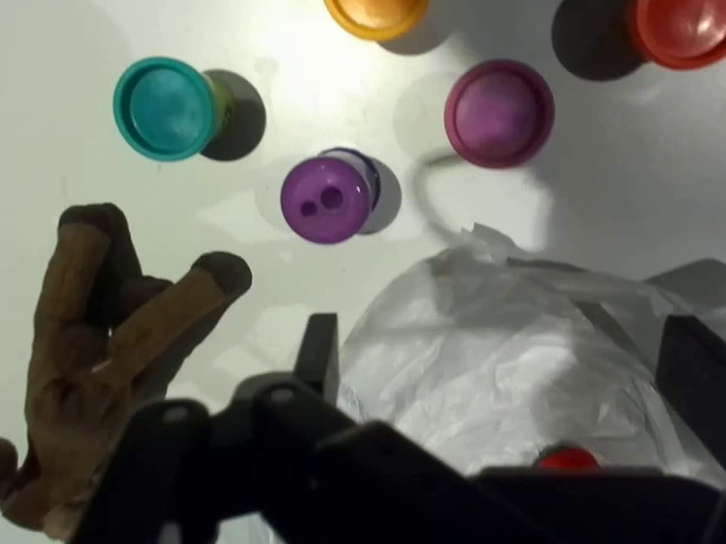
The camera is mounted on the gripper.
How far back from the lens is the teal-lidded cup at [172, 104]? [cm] 29.2 cm
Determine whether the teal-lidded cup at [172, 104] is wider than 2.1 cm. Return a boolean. true
